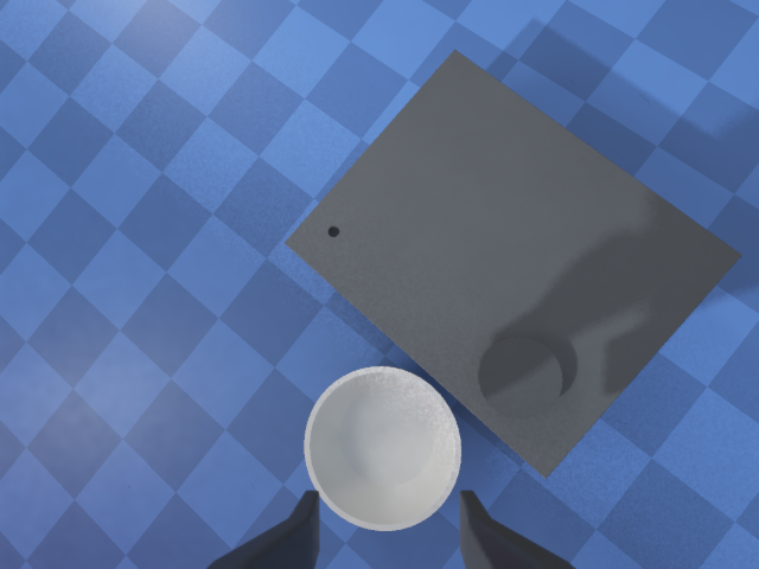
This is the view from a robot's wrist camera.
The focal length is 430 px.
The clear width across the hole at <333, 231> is 0.6cm.
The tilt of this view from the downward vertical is 10°.
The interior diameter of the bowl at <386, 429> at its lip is 8.0cm.
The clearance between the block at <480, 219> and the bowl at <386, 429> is 0.6cm.
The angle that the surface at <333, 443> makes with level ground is 45°.
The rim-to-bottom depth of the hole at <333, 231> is 0.5cm.
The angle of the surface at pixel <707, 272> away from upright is 90°.
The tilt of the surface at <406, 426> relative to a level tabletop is 0°.
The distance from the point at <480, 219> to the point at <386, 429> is 13.7cm.
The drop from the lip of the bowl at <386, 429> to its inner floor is 2.5cm.
